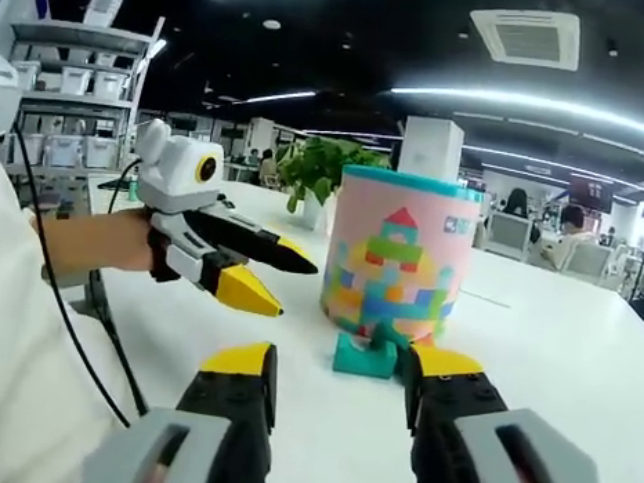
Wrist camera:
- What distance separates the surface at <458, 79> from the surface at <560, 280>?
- 11.3 feet
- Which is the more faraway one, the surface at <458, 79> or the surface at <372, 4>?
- the surface at <458, 79>
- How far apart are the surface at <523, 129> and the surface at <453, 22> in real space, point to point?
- 11.3 feet
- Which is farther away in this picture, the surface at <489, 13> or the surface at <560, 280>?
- the surface at <489, 13>
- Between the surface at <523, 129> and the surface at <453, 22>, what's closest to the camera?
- the surface at <453, 22>
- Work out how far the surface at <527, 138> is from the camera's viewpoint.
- 14.3 feet
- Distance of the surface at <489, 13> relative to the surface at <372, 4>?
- 3.8 feet
